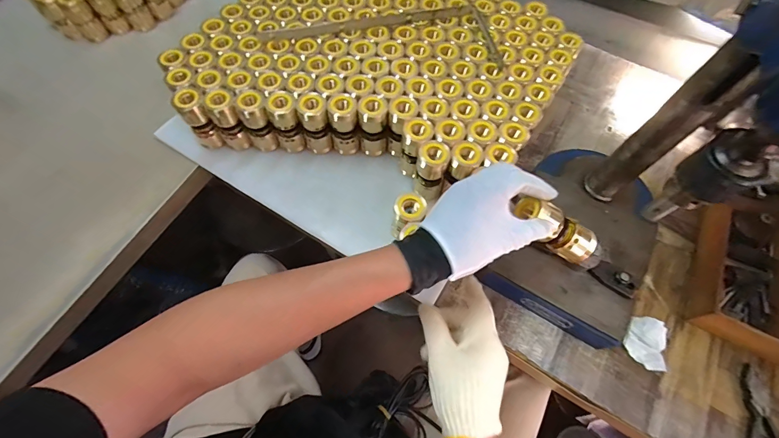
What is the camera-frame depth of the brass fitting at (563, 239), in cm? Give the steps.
Edge pixels: (516, 202), (591, 255)
Physical span across the line of sight ≈ 9.8 cm
Span in the image = √((591 - 516)² + (255 - 202)²) = 92 px
Focal length ≈ 350 px
Distance = focal length × physical span / span in the image = 350 × 9.8 / 92 = 37.3 cm
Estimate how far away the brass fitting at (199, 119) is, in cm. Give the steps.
Edge pixels: (179, 89), (220, 147)
Physical span across the line of sight ≈ 10.4 cm
Span in the image = √((220 - 179)² + (147 - 89)²) = 71 px
Distance = focal length × physical span / span in the image = 350 × 10.4 / 71 = 51.3 cm
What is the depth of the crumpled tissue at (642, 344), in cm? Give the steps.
Edge pixels: (646, 316), (646, 369)
Physical span across the line of sight ≈ 6.6 cm
Span in the image = 369 - 316 = 53 px
Distance = focal length × physical span / span in the image = 350 × 6.6 / 53 = 43.6 cm
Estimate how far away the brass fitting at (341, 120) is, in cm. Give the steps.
Edge pixels: (341, 93), (344, 154)
Physical span across the line of sight ≈ 9.0 cm
Span in the image = √((344 - 341)² + (154 - 93)²) = 61 px
Distance = focal length × physical span / span in the image = 350 × 9.0 / 61 = 51.6 cm
